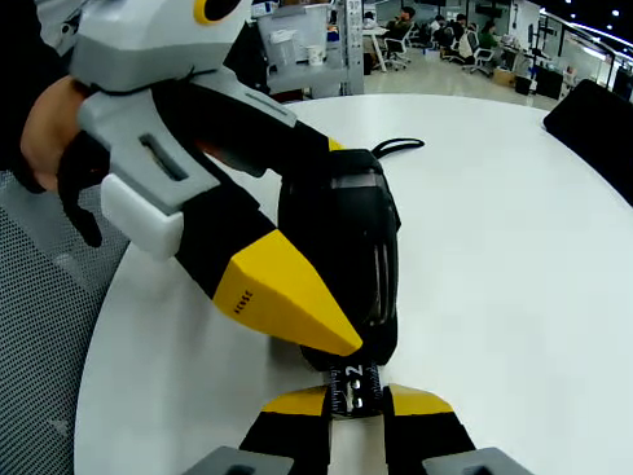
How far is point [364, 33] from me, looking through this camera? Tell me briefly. The depth of point [364, 33] is 128.9 inches.
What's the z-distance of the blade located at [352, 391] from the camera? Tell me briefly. The distance between the lens and the blade located at [352, 391] is 4.0 inches.
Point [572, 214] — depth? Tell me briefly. The distance between the lens and point [572, 214] is 7.0 inches.
